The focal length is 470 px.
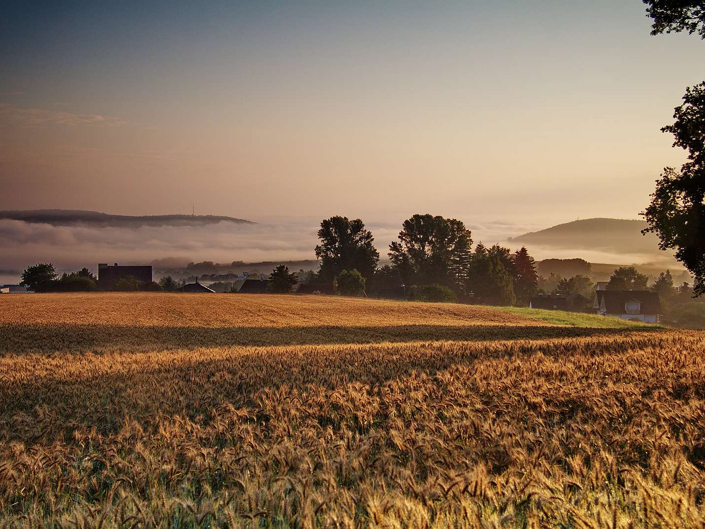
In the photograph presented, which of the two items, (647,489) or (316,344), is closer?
(647,489)

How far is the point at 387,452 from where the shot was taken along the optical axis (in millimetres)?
3434

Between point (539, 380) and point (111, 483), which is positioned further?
point (539, 380)

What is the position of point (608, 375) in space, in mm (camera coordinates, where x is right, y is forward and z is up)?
(3583, 6473, -1551)

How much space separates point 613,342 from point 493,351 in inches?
177

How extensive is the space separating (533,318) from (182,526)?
48329 mm

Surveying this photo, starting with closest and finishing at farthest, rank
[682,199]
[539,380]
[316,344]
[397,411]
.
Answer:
[397,411] → [539,380] → [316,344] → [682,199]

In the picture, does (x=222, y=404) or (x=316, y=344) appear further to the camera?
(x=316, y=344)

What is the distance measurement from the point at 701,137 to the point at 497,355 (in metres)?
19.0

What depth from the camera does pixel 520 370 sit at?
6885 mm

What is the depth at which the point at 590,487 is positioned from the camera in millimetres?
2863

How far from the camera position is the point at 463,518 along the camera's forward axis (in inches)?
92.6

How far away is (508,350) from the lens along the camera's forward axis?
32.5ft

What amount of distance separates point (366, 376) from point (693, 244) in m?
22.7

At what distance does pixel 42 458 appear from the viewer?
373 cm

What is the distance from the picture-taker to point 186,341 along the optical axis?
59.9ft

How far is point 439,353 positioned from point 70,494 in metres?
7.49

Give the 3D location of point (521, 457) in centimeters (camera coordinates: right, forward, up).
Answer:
(118, 325, -135)

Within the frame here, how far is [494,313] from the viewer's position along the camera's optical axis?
47.9 meters

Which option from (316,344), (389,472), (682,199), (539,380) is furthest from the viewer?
(682,199)

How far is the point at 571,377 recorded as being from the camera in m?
6.39

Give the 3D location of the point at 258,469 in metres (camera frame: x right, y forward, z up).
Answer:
(-0.64, 3.19, -1.39)

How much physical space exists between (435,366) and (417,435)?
4073 mm
